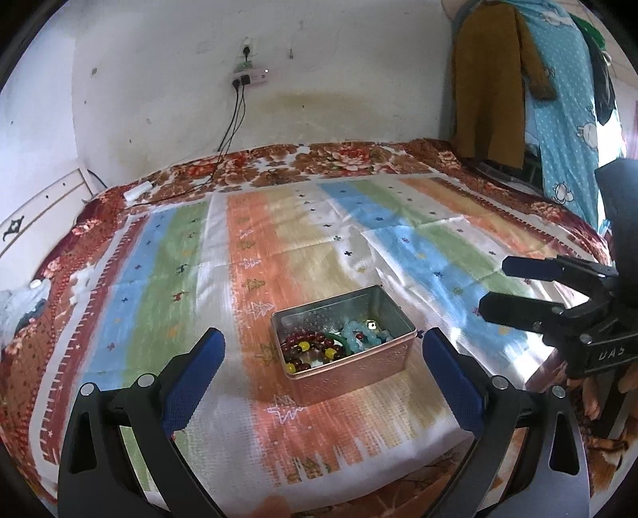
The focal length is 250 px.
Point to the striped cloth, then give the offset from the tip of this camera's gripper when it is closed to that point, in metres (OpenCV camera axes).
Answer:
(278, 238), offset (-0.098, -0.089, 0.407)

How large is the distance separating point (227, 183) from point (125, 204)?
0.47 m

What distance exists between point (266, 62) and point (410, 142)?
2.768 feet

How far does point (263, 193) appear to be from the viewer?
0.78 metres

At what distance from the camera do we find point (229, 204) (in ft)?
2.31

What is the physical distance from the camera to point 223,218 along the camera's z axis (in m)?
0.63

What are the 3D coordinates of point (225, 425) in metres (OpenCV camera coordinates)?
(-0.105, 0.174, 0.205)

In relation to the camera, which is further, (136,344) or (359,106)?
(359,106)

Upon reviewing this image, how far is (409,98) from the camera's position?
1085mm

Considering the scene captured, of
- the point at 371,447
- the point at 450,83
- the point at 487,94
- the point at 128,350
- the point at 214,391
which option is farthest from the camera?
the point at 450,83

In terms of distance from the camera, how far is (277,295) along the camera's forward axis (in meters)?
0.39

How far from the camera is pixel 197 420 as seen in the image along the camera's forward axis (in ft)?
0.67

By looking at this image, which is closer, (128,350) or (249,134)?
(128,350)

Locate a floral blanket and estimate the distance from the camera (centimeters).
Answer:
(339, 159), 103.0 centimeters

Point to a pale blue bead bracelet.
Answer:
[365, 332]

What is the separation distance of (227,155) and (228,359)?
1.01 m

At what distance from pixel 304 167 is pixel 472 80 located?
1021mm

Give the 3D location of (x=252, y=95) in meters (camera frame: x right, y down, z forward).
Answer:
(-0.324, -0.766, 0.892)

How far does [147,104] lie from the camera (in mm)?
735

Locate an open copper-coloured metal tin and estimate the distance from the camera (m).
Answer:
(351,368), 0.221 m

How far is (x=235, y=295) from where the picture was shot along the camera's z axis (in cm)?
38.6
